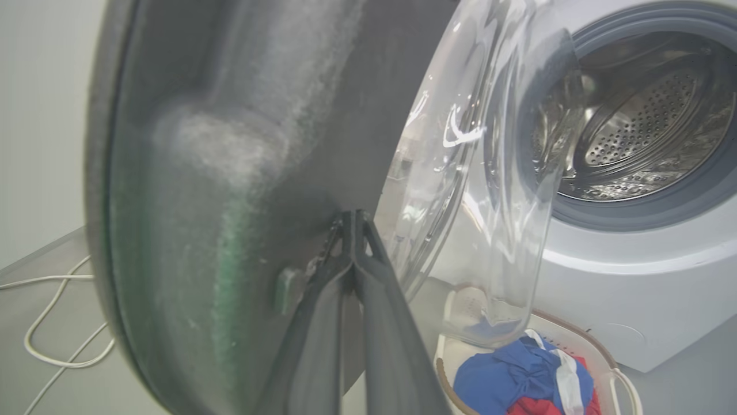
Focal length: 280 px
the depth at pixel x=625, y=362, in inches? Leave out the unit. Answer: 22.8
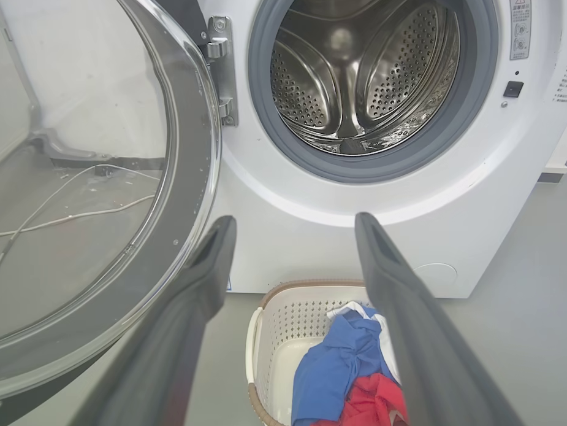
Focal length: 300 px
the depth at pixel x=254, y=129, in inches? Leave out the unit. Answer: 18.1
